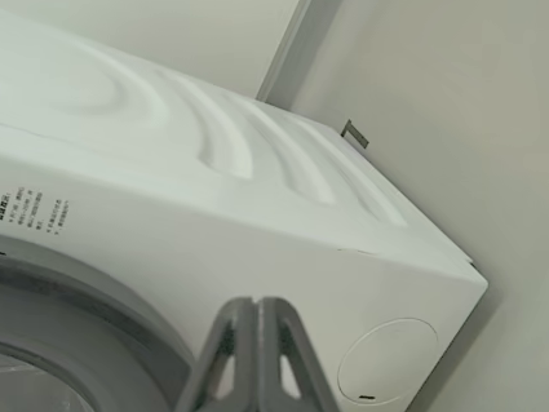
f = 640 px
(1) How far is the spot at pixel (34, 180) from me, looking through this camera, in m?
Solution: Estimated at 0.448 metres.
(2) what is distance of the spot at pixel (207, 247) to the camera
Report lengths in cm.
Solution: Estimated at 48.6 centimetres.
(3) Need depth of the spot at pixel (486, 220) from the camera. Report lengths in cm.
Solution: Somewhere near 68.6 centimetres.
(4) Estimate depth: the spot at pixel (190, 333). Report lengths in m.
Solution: Looks like 0.498 metres.
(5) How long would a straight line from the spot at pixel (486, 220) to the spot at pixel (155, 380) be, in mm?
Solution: That's roughly 391 millimetres.
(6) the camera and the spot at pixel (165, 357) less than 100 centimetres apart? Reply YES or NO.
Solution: YES
